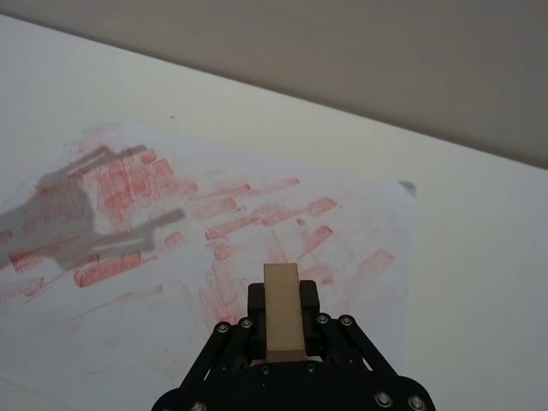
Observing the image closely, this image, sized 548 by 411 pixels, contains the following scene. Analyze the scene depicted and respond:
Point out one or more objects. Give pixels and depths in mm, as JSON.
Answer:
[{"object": "stamp", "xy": [282, 310], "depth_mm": 158}, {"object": "paper", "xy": [103, 290], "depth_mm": 206}]

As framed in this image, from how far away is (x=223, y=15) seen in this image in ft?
1.051

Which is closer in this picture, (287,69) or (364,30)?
(364,30)

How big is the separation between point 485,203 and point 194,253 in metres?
0.206

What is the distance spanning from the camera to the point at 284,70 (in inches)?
12.99

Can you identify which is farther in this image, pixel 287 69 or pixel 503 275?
pixel 287 69

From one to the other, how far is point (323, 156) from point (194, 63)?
0.200 meters

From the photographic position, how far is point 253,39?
322 millimetres

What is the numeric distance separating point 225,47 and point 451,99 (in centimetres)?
22.0

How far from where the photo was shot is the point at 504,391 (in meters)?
0.165

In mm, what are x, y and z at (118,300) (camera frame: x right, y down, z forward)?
(-93, 57, 202)

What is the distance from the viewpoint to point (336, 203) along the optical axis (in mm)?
244

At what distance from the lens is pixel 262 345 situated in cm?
14.5

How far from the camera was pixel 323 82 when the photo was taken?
1.041 ft

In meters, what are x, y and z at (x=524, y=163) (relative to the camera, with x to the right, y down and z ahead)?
(0.196, -0.033, 0.261)

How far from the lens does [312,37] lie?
294mm

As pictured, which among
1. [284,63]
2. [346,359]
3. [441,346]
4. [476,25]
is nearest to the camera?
[346,359]

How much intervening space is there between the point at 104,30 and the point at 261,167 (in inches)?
11.58
